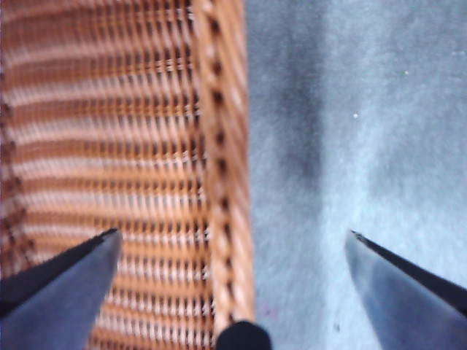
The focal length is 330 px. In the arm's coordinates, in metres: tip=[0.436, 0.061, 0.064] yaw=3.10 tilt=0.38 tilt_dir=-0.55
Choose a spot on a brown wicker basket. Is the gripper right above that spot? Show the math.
Brown wicker basket: pixel (124, 129)
Where the gripper would land: (265, 208)
Error right in the picture: about -0.073 m
Error up in the picture: about 0.040 m
Picture right, in the arm's axes = (cos(yaw), sin(yaw)) = (cos(3.10), sin(3.10)) = (-0.999, 0.042)
Picture up, in the arm's axes = (-sin(yaw), cos(yaw)) = (-0.042, -0.999)
Move = error right * picture right + error up * picture up = -0.073 * (-0.999, 0.042) + 0.040 * (-0.042, -0.999) = (0.071, -0.043) m
New position = tip + move = (0.436, 0.061) + (0.071, -0.043) = (0.507, 0.018) m
Distance to move = sqrt(0.071^2 + (-0.043)^2) = 0.083 m
Lined up (within 0.02 m)? 0.083 >= 0.02, so no
